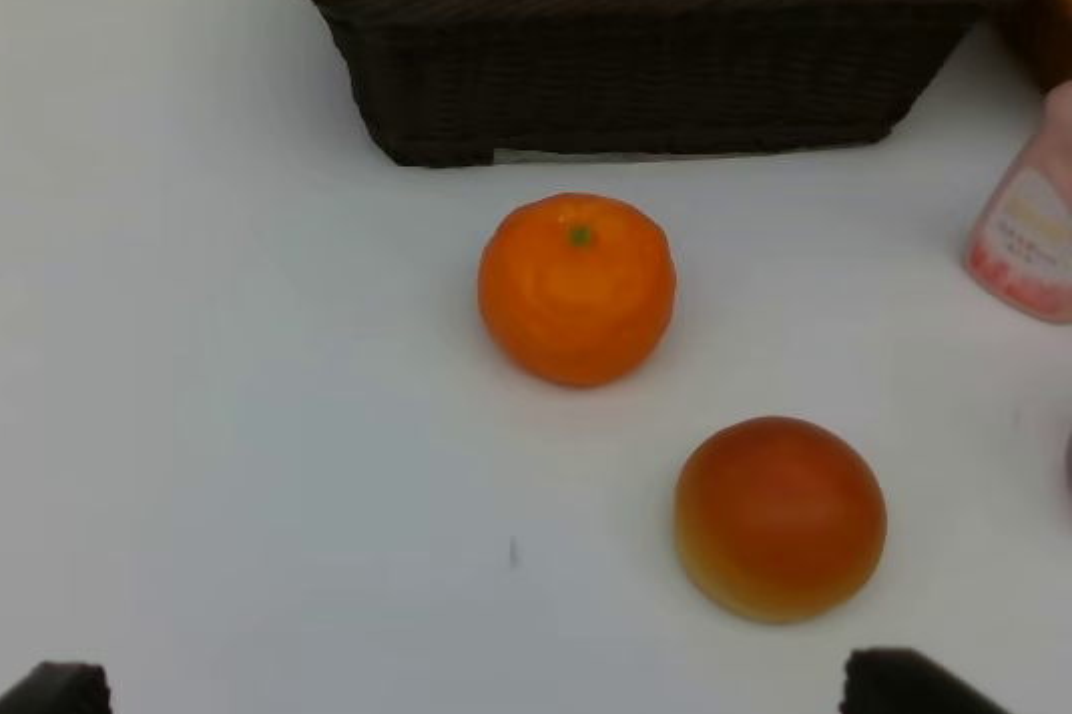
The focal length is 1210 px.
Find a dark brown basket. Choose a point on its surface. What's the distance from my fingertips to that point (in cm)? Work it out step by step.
Where the fingertips would meet: pixel (474, 695), depth ≈ 12.4 cm
Dark brown basket: pixel (565, 31), depth ≈ 44.1 cm
Ahead = object depth − fingertip depth = 44.1 − 12.4 = 31.7 cm
Right of the fingertips ≈ 4.1 cm
Down from the fingertips ≈ -16.3 cm
Straight-line distance = √(ahead² + right² + down²) = √(31.7² + 4.1² + (-16.3)²) = 35.9 cm
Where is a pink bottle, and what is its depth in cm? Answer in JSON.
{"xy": [1020, 245], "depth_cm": 44.0}
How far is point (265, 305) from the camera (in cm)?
45.6
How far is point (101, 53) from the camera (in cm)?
54.1
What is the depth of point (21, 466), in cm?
41.0
